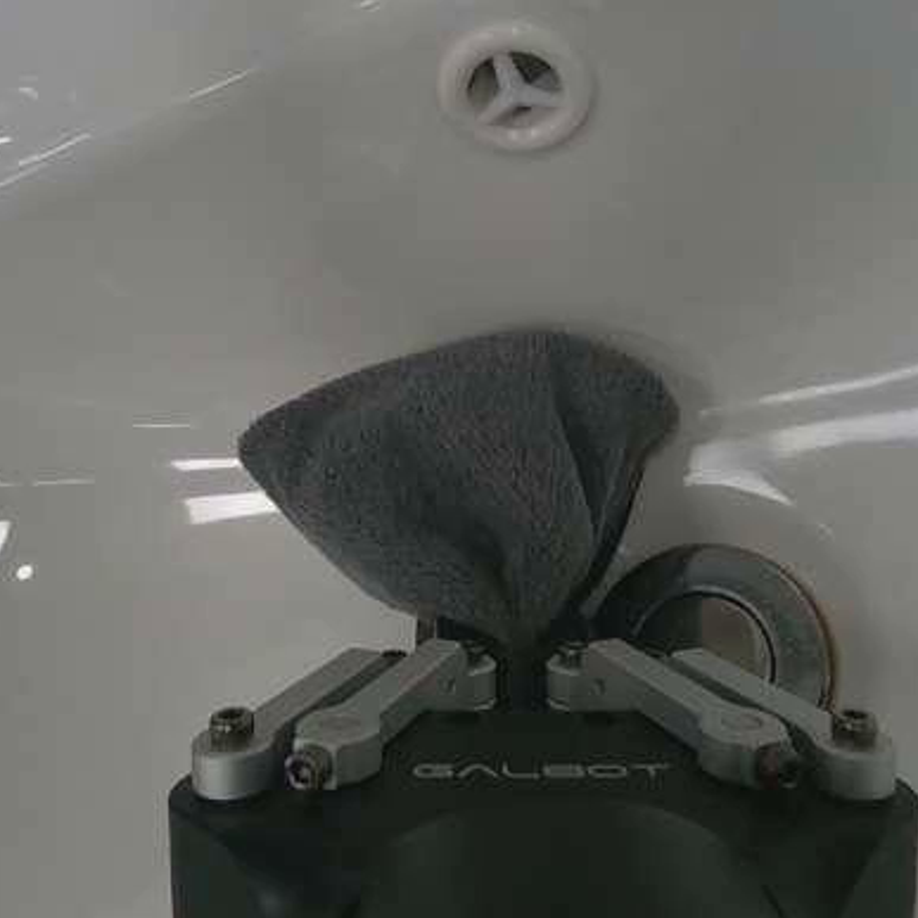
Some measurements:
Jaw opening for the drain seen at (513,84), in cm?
3.0 centimeters, roughly.

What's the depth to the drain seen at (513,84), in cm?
It's roughly 17.9 centimeters from the lens.

